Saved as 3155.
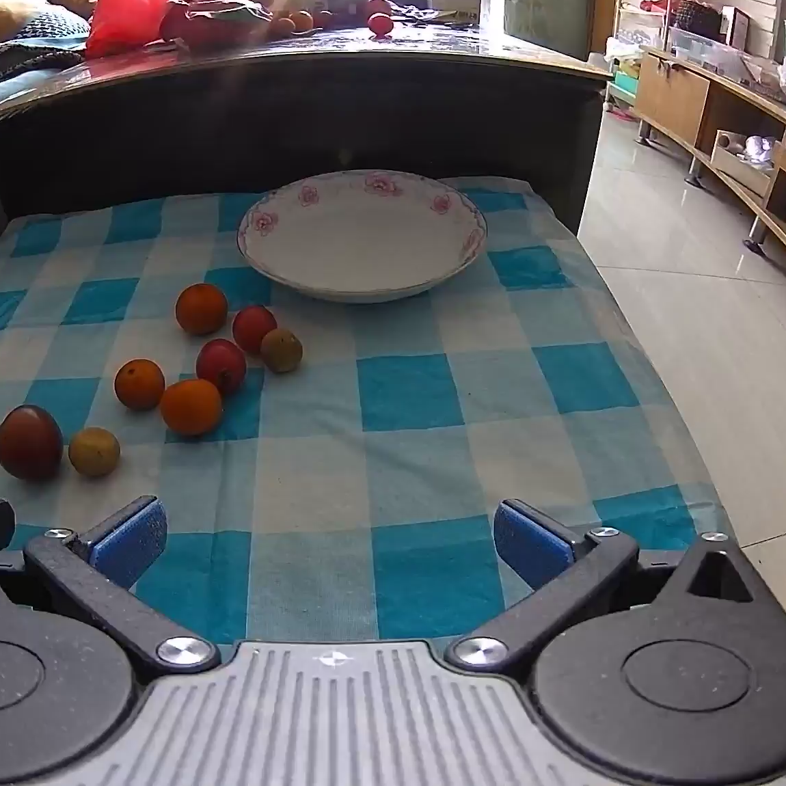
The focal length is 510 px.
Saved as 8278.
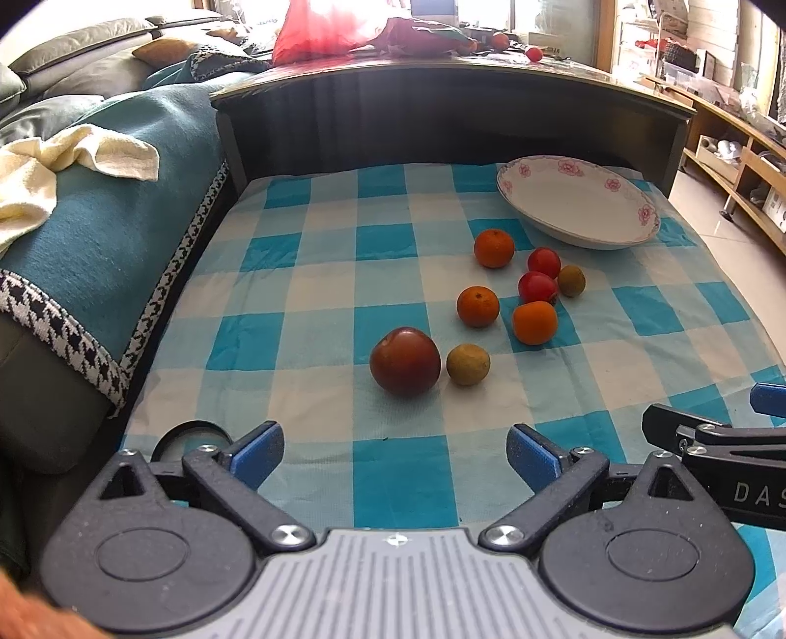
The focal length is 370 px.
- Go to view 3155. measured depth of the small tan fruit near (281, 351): 291 mm.
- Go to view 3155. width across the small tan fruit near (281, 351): 25 mm.
